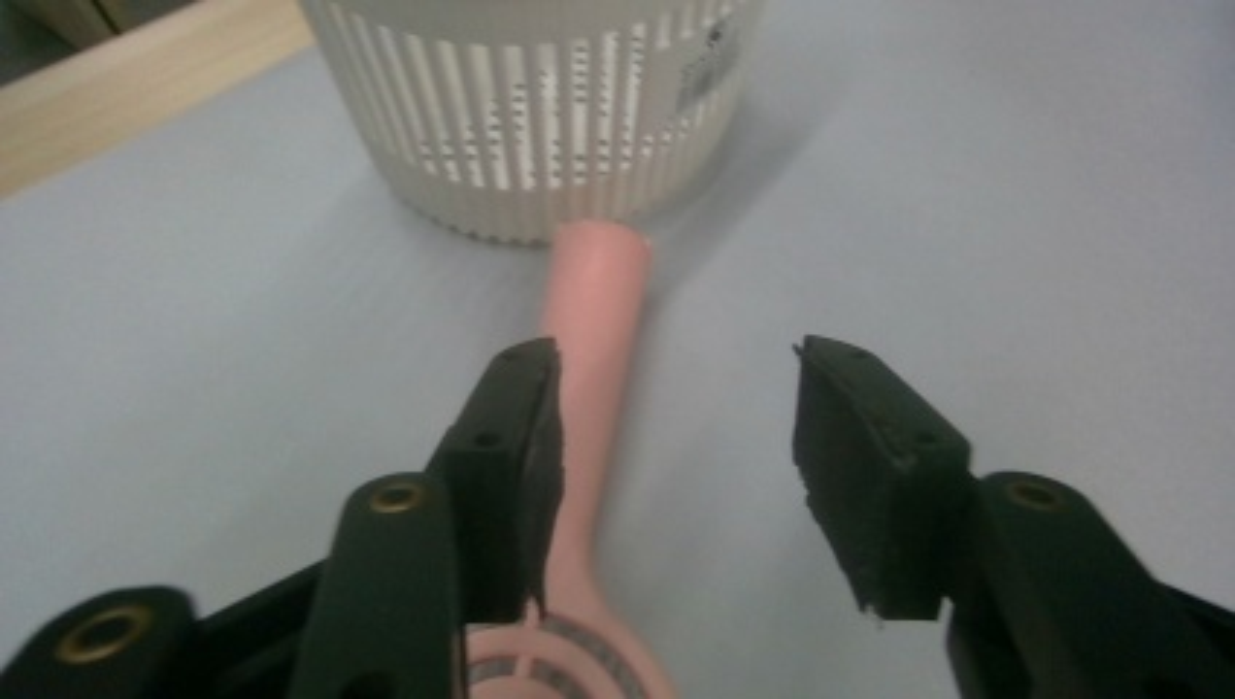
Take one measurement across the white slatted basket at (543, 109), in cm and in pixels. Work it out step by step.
Real size ≈ 12.2 cm
Edges: (356, 120), (726, 120)
Size in pixels = 726 - 356 = 370 px
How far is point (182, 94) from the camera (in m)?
0.286
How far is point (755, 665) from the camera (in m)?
0.159
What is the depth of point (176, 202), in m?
0.224
